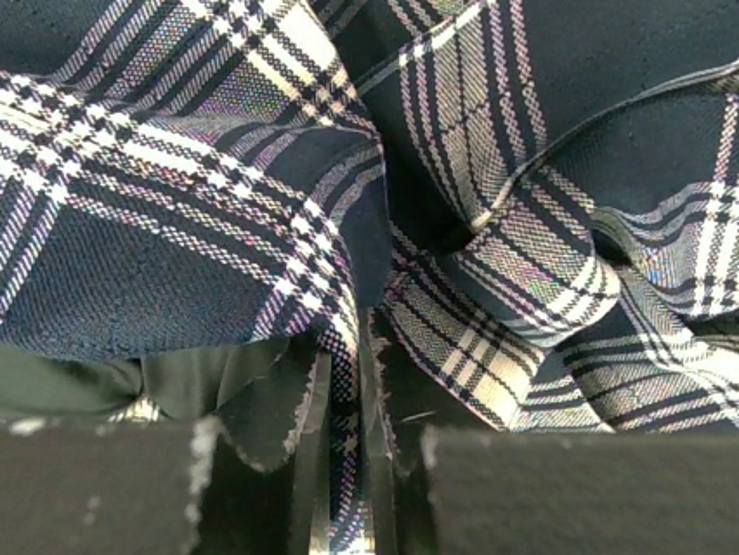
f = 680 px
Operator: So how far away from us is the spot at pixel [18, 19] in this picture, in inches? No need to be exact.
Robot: 5 inches
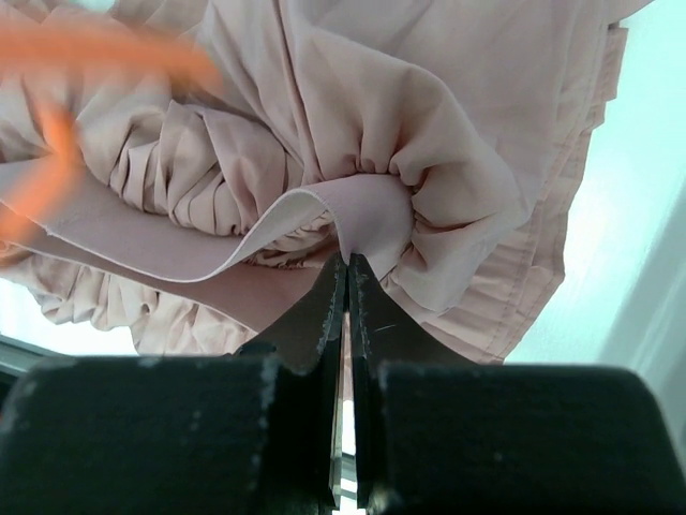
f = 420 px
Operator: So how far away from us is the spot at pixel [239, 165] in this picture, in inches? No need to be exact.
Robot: 8 inches
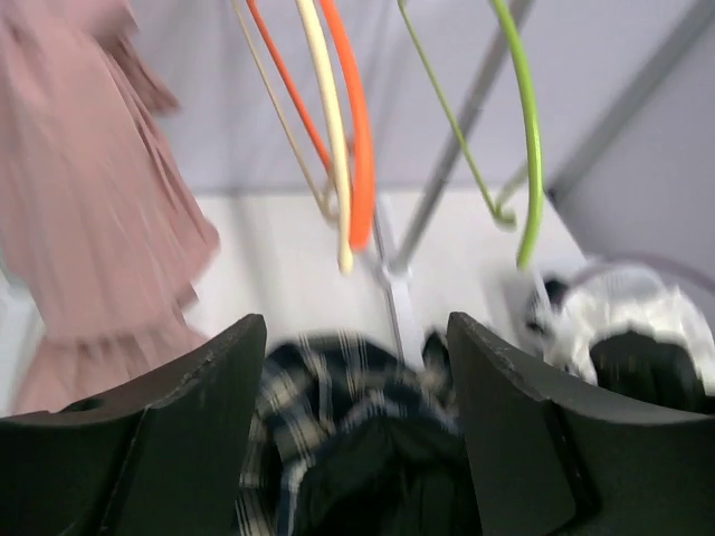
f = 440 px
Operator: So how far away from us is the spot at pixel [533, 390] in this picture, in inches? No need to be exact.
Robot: 3 inches
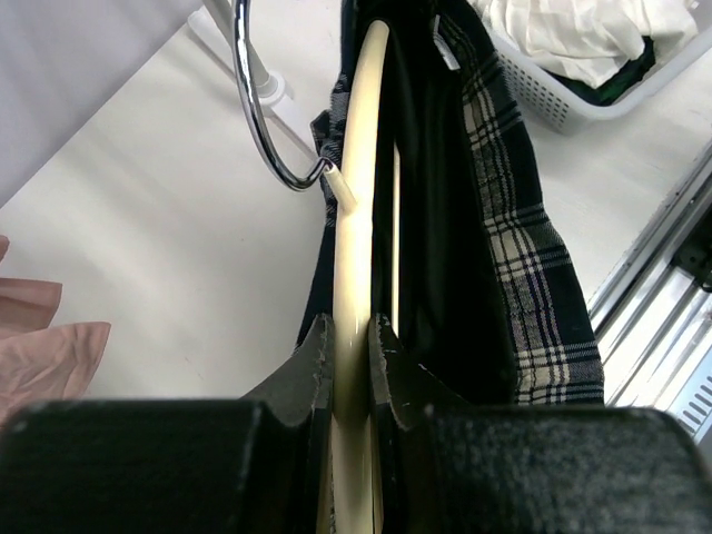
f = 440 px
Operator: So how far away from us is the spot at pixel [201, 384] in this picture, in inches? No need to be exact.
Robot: 20 inches
